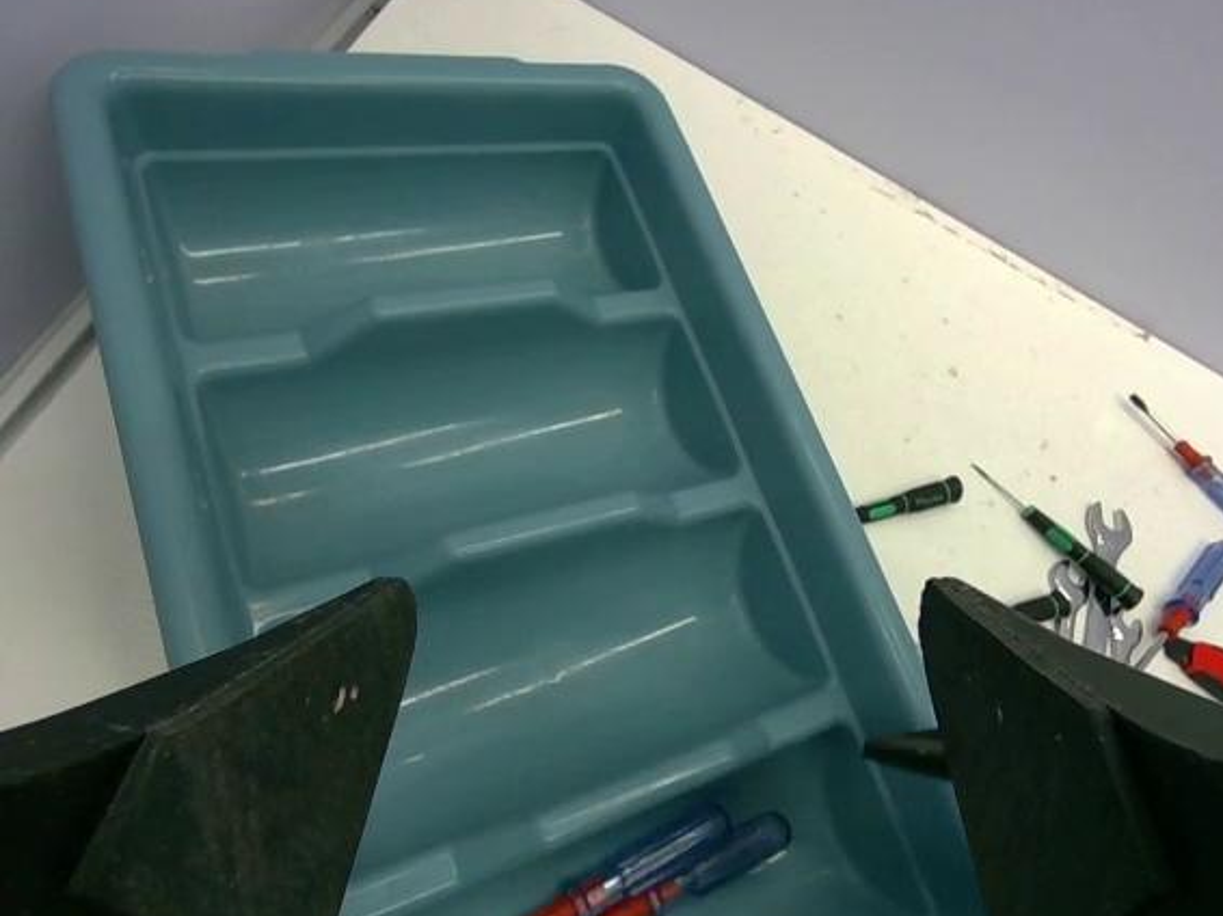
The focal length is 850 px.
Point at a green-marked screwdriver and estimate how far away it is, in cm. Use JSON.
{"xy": [1103, 575], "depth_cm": 57.8}
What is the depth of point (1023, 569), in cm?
57.1
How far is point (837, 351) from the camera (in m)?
0.586
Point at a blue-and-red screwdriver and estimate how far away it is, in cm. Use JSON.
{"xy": [675, 847], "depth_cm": 39.0}
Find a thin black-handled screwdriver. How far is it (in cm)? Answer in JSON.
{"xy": [943, 491], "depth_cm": 55.4}
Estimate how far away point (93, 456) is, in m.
0.378
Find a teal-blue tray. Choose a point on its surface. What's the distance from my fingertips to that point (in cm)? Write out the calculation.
Where the fingertips would meet: pixel (663, 595), depth ≈ 14.9 cm
Teal-blue tray: pixel (435, 329), depth ≈ 39.9 cm
Forward = object depth - fingertip depth = 39.9 - 14.9 = 25.0 cm
Right of the fingertips ≈ -11.8 cm
Down from the fingertips ≈ -9.8 cm
Total distance = sqrt(forward^2 + right^2 + down^2) = sqrt(25.0^2 + (-11.8)^2 + (-9.8)^2) = 29.3 cm
